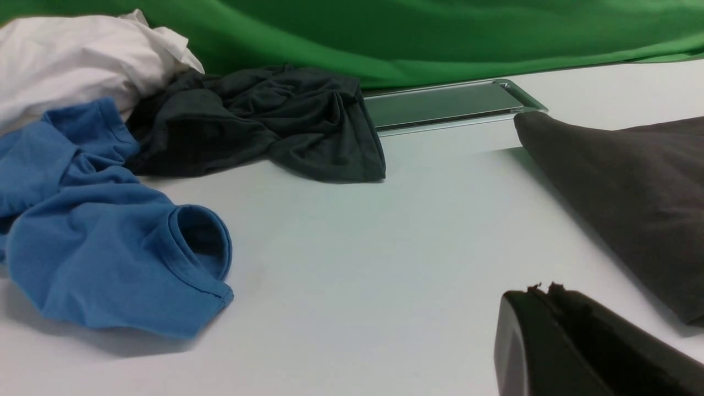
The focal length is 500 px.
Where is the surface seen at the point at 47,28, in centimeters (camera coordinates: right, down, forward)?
(-29.5, -16.9, 47.9)

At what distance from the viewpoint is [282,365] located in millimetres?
293

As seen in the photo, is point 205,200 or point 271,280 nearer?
point 271,280

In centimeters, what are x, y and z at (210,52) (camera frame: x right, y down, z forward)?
(-16.7, -17.6, 57.8)

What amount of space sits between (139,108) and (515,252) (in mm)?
398

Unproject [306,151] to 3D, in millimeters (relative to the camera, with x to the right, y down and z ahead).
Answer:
(-49, -53, 503)

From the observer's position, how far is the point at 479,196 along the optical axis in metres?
0.428

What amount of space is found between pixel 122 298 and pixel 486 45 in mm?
521

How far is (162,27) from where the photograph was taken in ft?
1.735

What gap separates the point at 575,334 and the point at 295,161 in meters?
0.406

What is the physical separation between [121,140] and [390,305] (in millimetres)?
310

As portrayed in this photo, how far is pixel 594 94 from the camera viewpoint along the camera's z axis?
0.603 metres

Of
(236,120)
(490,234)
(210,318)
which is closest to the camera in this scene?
(210,318)

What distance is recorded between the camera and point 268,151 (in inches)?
20.02

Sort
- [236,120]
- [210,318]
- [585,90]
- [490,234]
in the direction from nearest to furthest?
[210,318], [490,234], [236,120], [585,90]

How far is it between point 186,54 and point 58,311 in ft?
0.999

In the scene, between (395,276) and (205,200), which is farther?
(205,200)

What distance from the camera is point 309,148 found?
51.0 cm

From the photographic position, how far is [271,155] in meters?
0.508

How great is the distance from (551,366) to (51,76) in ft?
1.669

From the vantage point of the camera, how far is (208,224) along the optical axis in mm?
365

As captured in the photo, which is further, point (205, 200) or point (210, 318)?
point (205, 200)

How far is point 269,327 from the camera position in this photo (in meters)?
0.318
